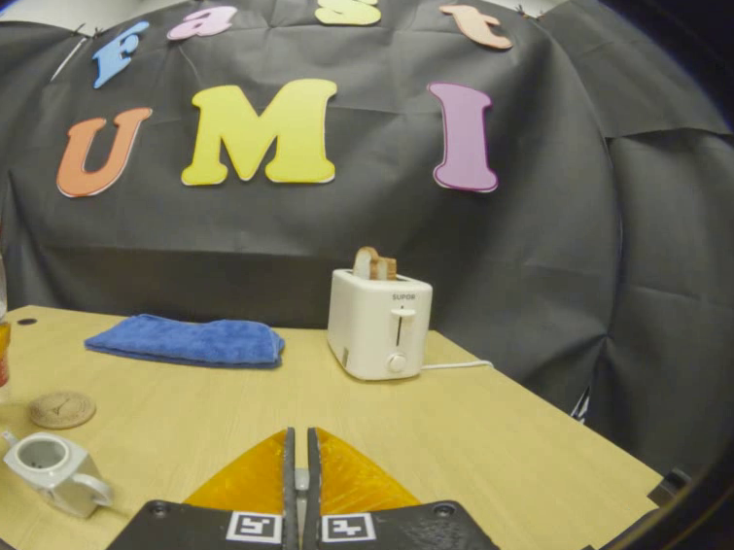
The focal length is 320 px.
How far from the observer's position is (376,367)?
1.472ft

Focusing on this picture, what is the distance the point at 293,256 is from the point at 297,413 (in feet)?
1.334

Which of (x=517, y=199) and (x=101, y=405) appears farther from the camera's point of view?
(x=517, y=199)

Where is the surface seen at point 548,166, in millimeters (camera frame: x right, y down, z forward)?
(447, -302, 642)

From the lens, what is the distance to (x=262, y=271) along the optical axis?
666mm

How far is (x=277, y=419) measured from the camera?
31.9 cm

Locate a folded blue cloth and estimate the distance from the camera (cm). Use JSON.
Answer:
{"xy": [187, 339], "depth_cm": 48.5}

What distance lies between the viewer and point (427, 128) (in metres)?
0.636

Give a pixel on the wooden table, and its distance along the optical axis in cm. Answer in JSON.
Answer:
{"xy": [459, 440], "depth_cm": 29.9}

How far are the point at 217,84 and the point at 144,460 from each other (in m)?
0.907

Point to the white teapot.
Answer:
(55, 468)

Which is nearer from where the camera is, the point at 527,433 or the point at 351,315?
the point at 527,433

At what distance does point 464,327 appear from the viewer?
0.711m

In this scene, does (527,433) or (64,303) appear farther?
(64,303)

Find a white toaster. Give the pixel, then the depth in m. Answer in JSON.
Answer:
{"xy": [379, 323], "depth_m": 0.439}

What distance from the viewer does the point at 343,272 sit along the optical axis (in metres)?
0.602

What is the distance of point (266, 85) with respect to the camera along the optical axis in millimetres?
636

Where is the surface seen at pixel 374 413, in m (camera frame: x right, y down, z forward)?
(0.016, 0.186, 0.354)

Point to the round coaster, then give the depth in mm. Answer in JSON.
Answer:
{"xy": [62, 410], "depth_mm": 205}

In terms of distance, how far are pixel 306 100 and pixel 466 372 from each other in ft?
2.360

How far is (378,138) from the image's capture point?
646 mm

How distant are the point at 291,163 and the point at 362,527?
704mm
